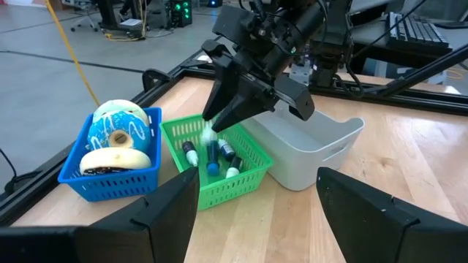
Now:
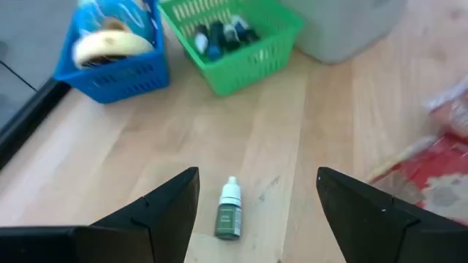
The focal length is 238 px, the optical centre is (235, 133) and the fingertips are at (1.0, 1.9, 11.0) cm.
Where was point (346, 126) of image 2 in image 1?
[304, 251]
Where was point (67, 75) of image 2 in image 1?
[69, 178]
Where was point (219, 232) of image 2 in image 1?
out of view
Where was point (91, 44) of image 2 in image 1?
[99, 157]
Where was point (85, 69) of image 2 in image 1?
[88, 175]
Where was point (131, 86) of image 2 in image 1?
[122, 190]
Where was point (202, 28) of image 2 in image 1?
[190, 143]
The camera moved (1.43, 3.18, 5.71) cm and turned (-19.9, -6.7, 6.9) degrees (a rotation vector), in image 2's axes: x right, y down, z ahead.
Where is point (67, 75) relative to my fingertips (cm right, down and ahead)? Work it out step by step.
Match in image 1: (69, 178)
Lens distortion: small
Corrected for the turn = (69, 178) rotated by (19.9, 6.7, -6.9) degrees = (111, 111)
Shift in x = 111 - 67 = 44 px
Pixels from centre = 111 - 235 = -124 px
Depth = (focal length · move right - pixels from centre · move ahead) / shift = (238 · 1.43 - (-124) · 5.71) / 44 = (340.34 - (-708.04)) / 44 = 1048.38 / 44 = 23.8 cm
Right of the camera ≈ -17.1 cm
Down from the camera ≈ -6.0 cm
Offset = (right, down, depth) - fingertips = (-17.1, -6.0, 23.8) - (1.0, 1.9, 11.0) = (-18.1, -7.9, 12.8) cm
Would the fingertips close on that exact spot? no
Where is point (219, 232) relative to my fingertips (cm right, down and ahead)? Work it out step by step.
Match in image 1: out of view, so can't triangulate
Estimated depth ≈ 17.1 cm
Right of the camera = (x - centre x) · depth / focal length = (219 - 235) · 17.1 / 238 = -1.1 cm
Down from the camera = (y - centre y) · depth / focal length = (232 - 133) · 17.1 / 238 = 7.1 cm
Offset = (right, down, depth) - fingertips = (-1.1, 7.1, 17.1) - (1.0, 1.9, 11.0) = (-2.1, 5.2, 6.1) cm
Would the fingertips close on that exact spot? no
